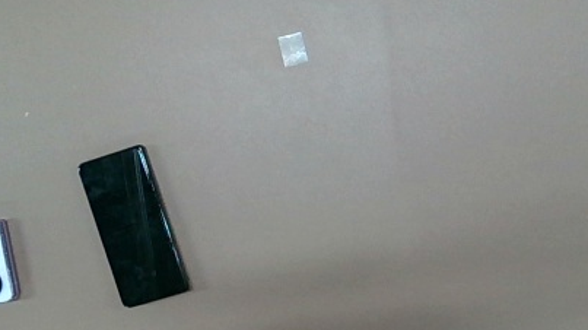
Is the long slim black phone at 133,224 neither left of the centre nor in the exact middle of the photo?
no
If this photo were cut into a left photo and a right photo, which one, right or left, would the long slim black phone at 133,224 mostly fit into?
left
